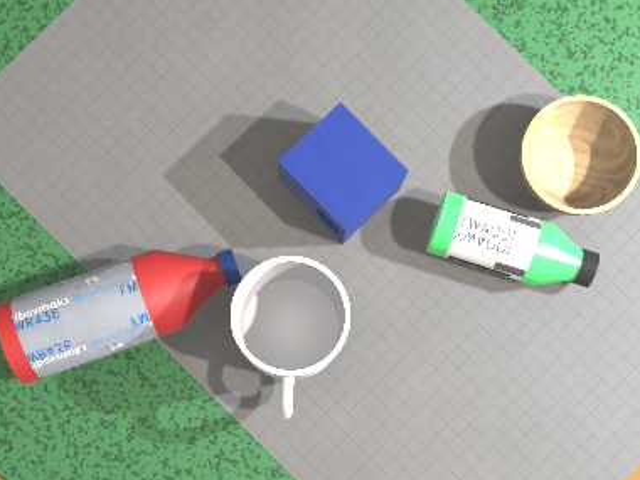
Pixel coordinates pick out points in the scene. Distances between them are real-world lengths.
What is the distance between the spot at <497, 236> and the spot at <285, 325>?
19.0 cm.
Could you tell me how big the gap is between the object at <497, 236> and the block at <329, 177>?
3.6 cm.
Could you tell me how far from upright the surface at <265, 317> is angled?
90°.
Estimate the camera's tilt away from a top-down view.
10°.
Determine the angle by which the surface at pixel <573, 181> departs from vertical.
90°.
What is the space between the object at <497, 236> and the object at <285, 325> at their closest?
8.4 cm.
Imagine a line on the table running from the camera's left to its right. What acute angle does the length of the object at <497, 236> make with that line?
18°.
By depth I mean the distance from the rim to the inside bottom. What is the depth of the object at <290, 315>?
9.7 cm.
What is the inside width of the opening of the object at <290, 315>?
8.3 cm.
